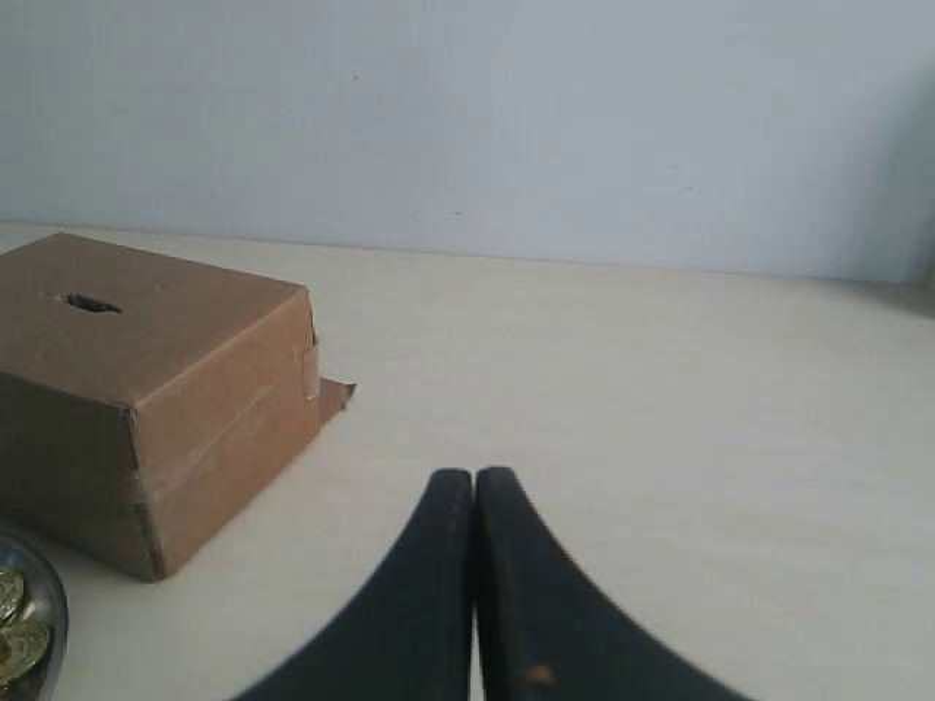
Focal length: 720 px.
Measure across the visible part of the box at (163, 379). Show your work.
Physical size ≈ 17.2 cm
Endpoints: (122, 569), (189, 262)
Size in pixels = sqrt((189 - 122)^2 + (569 - 262)^2) = 314 px
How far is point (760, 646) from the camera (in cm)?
33.2
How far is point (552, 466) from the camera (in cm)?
43.7
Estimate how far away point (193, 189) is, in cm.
71.8
